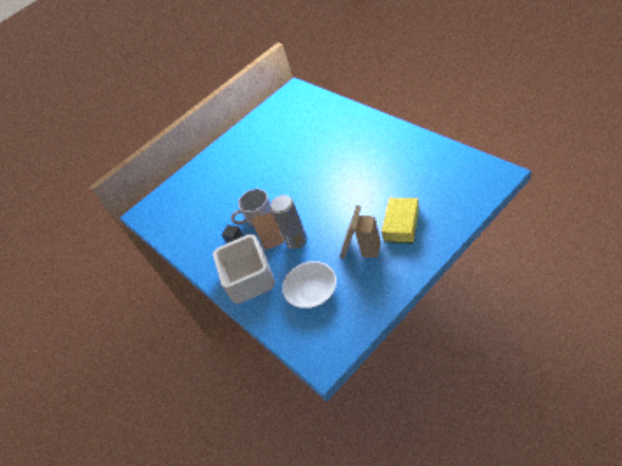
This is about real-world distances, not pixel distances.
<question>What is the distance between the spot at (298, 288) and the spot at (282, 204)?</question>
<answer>0.185 m.</answer>
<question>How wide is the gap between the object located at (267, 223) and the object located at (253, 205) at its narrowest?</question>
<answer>0.046 m.</answer>
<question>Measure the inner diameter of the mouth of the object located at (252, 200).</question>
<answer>0.070 m.</answer>
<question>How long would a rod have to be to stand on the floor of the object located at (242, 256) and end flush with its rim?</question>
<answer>0.059 m.</answer>
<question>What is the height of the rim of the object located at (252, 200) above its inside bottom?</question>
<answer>0.060 m.</answer>
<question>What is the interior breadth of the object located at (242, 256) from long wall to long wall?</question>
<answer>0.089 m.</answer>
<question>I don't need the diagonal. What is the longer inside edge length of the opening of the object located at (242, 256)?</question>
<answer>0.104 m.</answer>
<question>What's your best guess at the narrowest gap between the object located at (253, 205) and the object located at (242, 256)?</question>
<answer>0.074 m.</answer>
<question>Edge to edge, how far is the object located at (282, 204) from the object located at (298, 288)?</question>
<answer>0.066 m.</answer>
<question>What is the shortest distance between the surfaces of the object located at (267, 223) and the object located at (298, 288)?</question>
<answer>0.108 m.</answer>
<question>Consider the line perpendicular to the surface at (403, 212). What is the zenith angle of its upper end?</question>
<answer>1 deg.</answer>
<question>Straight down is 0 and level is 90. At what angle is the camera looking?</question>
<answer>42 deg.</answer>
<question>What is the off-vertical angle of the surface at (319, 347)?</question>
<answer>90 deg.</answer>
